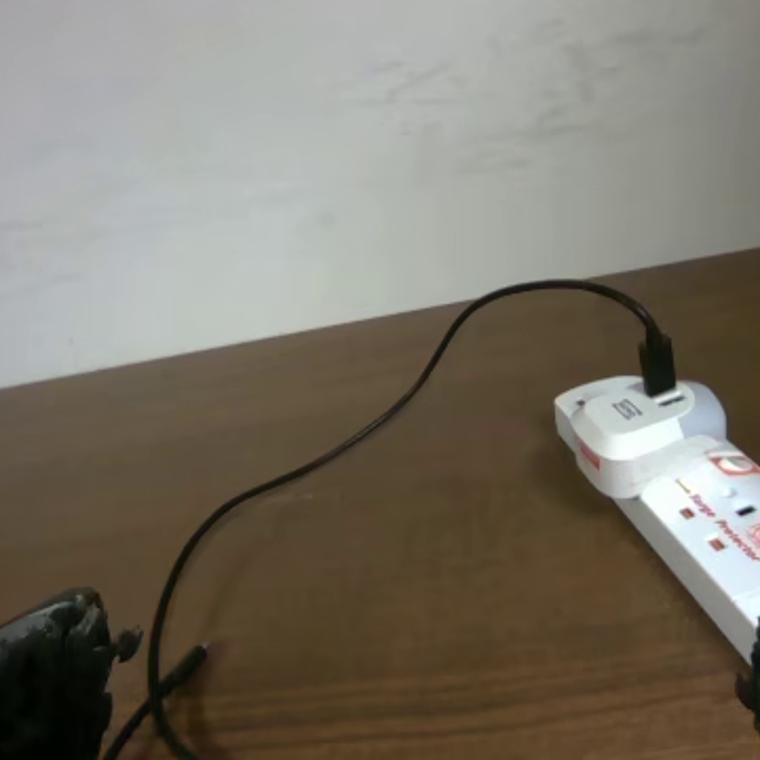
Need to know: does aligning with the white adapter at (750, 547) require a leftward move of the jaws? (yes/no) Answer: No
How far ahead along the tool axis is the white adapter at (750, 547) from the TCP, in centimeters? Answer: 16.0
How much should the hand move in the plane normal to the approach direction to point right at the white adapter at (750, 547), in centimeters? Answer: right by 12.8, then down by 11.2
